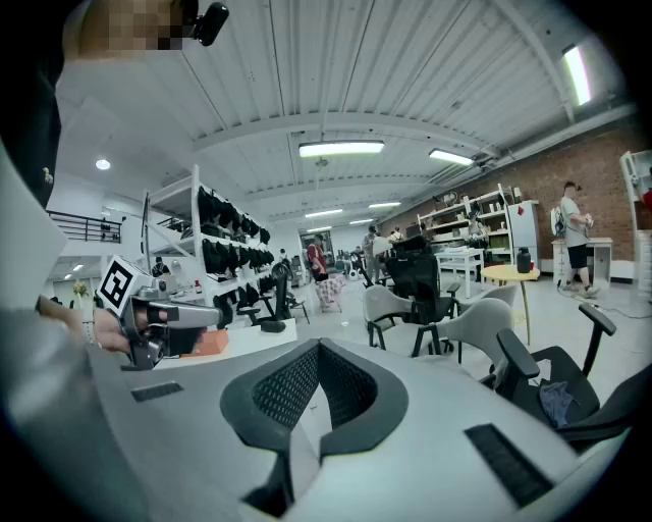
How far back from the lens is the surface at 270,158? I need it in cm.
roughly 222 centimeters
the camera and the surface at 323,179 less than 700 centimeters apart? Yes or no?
yes
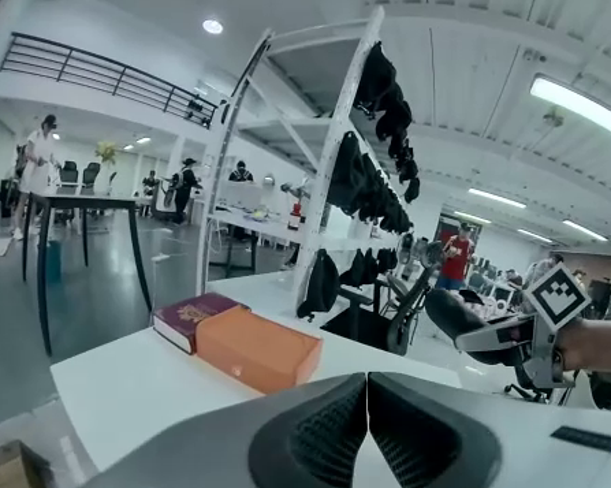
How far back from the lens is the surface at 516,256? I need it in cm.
roughly 291 centimeters
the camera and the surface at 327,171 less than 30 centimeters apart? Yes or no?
no
